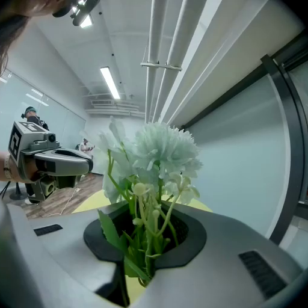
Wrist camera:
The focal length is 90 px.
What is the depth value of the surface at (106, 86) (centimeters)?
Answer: About 249.8 centimeters.
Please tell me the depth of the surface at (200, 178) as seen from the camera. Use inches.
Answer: The surface at (200, 178) sits about 49.4 inches away.
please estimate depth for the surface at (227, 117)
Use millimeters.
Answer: Depth: 812 millimeters.
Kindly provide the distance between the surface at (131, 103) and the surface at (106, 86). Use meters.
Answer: ~1.131 meters
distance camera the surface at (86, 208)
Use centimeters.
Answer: Looks like 36.9 centimeters.
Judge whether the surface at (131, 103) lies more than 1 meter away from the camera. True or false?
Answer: true
